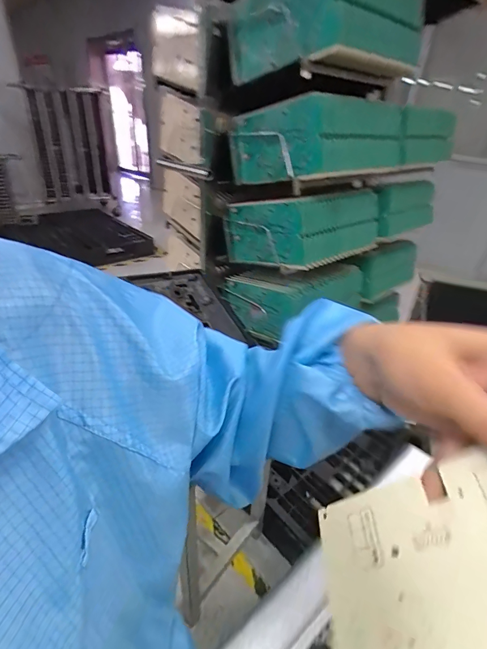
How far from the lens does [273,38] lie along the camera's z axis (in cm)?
74.1

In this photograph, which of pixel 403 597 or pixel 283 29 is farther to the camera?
pixel 283 29

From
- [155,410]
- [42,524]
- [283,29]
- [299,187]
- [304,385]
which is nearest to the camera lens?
[42,524]

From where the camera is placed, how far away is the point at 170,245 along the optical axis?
4.288ft

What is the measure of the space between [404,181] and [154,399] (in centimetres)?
123.1

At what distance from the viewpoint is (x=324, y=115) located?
71.0cm

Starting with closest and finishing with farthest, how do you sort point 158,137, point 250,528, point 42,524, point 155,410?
point 42,524
point 155,410
point 250,528
point 158,137

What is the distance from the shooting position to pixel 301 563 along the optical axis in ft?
1.09

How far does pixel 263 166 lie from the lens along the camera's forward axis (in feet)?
2.93

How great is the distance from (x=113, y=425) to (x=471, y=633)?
20.5 cm

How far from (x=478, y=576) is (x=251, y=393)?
19.0 centimetres

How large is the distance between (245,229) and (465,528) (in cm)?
92.2

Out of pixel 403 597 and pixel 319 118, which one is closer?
pixel 403 597

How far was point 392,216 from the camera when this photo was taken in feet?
3.54

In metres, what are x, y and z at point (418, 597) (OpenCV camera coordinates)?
(0.087, 0.135, 0.178)

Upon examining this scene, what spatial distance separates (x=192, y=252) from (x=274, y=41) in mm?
674

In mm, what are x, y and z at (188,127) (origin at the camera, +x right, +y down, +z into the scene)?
(-151, -539, 986)

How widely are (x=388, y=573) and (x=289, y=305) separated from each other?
851 millimetres

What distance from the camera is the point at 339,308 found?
0.29 metres

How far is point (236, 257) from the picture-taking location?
1076mm

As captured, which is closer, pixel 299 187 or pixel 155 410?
pixel 155 410

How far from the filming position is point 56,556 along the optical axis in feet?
0.61

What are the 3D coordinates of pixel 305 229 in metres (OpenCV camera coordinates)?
(0.155, -0.239, 0.902)
